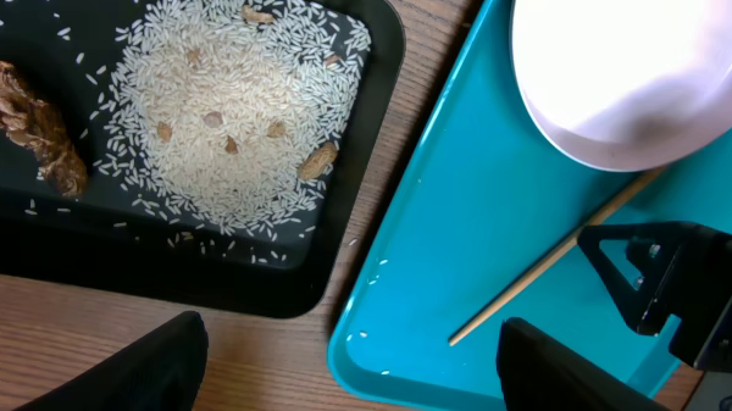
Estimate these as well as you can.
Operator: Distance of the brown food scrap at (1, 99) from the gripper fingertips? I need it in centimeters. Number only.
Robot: 20.8
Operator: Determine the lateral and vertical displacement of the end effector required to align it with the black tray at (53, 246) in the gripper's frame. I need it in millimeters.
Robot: left by 179, then down by 60
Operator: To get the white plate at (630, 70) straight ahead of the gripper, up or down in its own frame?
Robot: up
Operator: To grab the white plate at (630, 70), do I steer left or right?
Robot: right
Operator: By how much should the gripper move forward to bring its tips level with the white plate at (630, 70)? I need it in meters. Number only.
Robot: 0.188
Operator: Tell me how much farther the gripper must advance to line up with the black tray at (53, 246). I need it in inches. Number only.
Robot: 4.9
